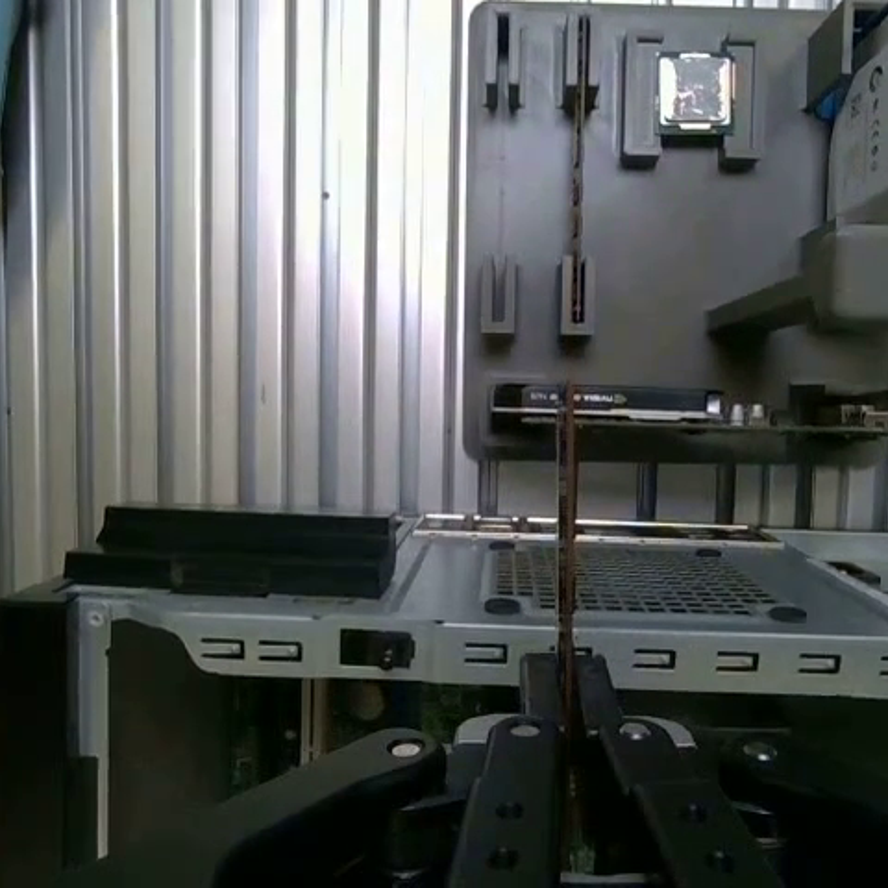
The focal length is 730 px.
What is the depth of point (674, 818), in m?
0.089
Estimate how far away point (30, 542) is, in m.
0.354
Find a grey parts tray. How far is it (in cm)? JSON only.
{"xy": [692, 221], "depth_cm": 34.4}
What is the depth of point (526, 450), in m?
0.352
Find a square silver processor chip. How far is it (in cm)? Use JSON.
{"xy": [692, 78], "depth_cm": 32.8}
